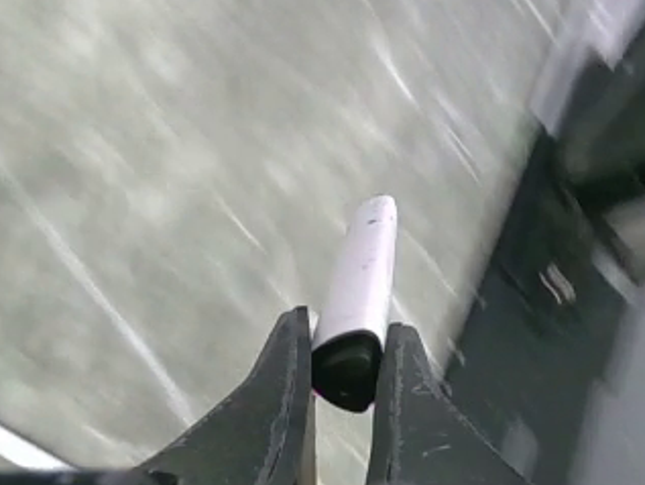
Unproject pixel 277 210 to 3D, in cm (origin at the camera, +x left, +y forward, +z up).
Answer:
(2.2, 40.8, 1.6)

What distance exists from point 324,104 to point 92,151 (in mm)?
130

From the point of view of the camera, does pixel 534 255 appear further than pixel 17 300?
Yes

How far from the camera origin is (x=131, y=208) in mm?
370

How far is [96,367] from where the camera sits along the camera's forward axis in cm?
34.8

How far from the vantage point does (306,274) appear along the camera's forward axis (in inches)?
16.08

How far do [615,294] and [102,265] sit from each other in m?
0.33

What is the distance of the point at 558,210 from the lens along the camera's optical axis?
19.71 inches

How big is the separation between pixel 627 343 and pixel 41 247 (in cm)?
36.8

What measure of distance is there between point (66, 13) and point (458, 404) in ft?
0.92

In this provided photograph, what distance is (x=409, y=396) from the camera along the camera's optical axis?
0.10 metres

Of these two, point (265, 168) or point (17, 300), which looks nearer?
point (17, 300)

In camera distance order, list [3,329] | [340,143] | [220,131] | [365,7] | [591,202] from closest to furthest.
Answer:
[3,329] < [220,131] < [340,143] < [365,7] < [591,202]

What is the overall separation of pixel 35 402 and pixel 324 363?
24.6 cm

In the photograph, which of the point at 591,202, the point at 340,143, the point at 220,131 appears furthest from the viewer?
the point at 591,202

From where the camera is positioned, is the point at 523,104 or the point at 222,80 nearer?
the point at 222,80

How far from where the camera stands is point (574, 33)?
55.9 centimetres

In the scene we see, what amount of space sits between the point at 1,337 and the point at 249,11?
0.21 meters

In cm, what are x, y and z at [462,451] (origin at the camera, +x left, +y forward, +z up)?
(-1.5, 8.5, -2.3)

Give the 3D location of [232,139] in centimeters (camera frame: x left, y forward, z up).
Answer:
(4.4, 40.4, 5.1)

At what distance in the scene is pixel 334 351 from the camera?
125mm

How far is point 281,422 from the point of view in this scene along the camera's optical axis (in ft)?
0.31

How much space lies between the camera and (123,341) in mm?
355
